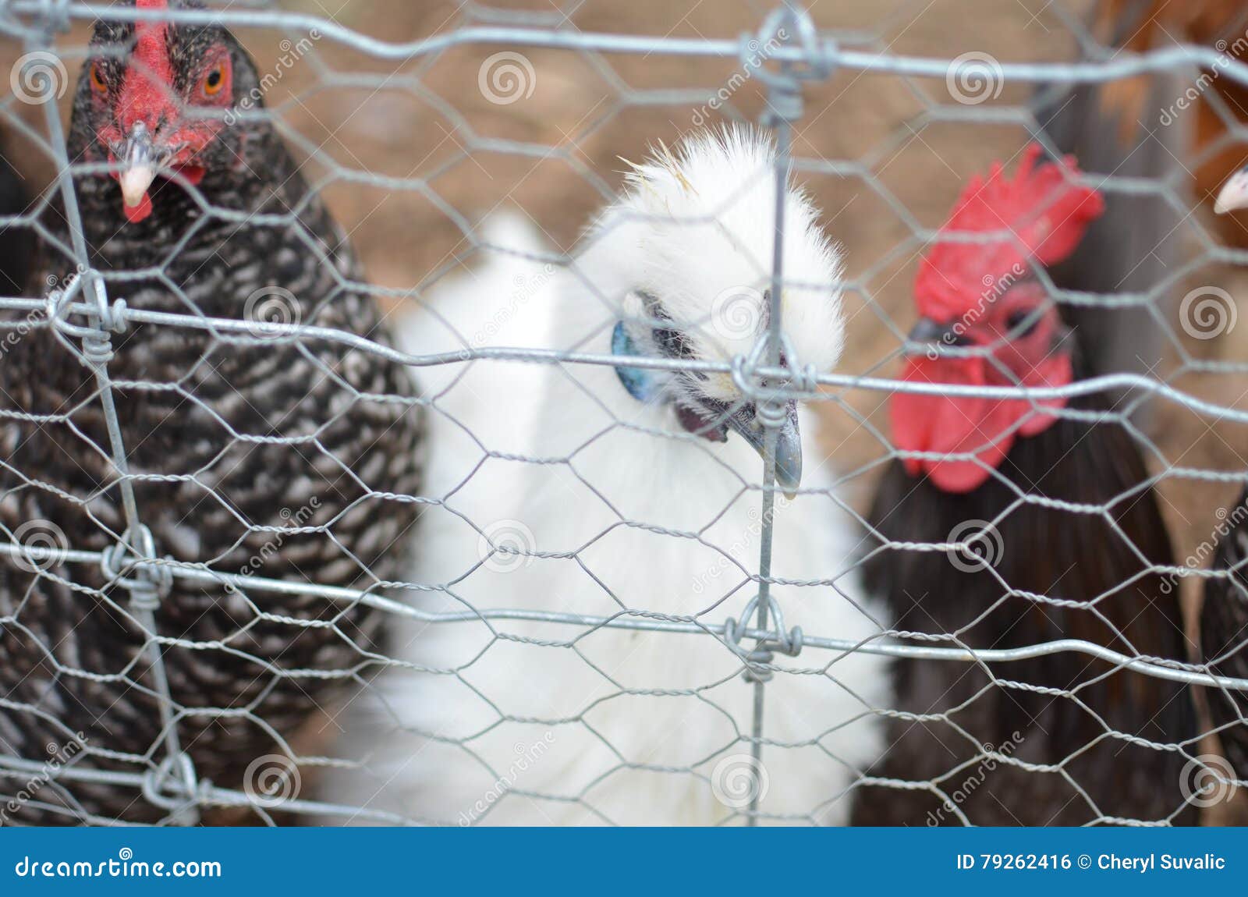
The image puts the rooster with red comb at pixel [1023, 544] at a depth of 45.4 centimetres.
